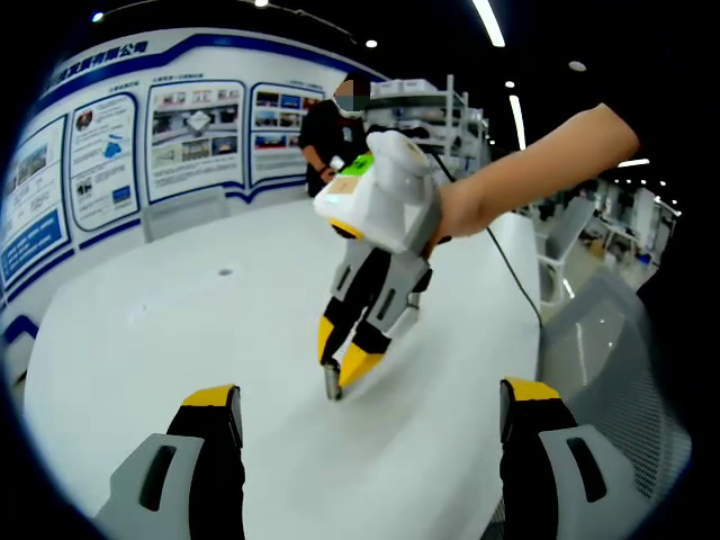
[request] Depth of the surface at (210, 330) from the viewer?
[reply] 0.308 meters, roughly.
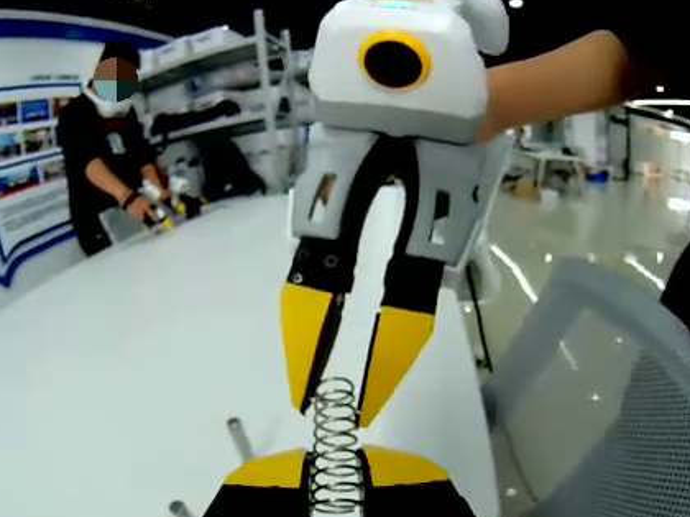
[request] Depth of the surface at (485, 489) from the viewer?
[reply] 0.213 meters, roughly.
